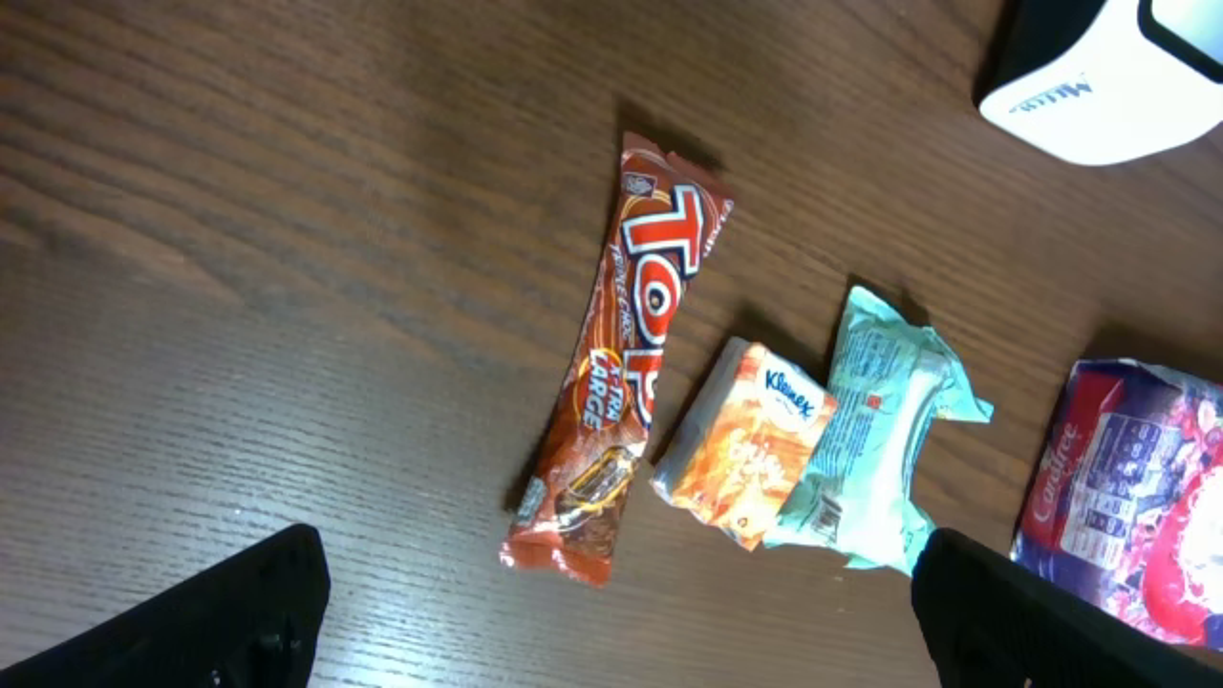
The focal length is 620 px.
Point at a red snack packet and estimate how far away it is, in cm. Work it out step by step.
Pixel: (673, 209)
Endpoints: (559, 570), (682, 159)
Span in pixels = √((682 − 559)² + (570 − 159)²) = 429 px
Real span ≈ 17.0 cm
Depth = focal length × real span ÷ span in pixels = 620 × 17.0 ÷ 429 = 24.6 cm
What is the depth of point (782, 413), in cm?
25.0
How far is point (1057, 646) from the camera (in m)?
0.066
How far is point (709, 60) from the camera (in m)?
0.255
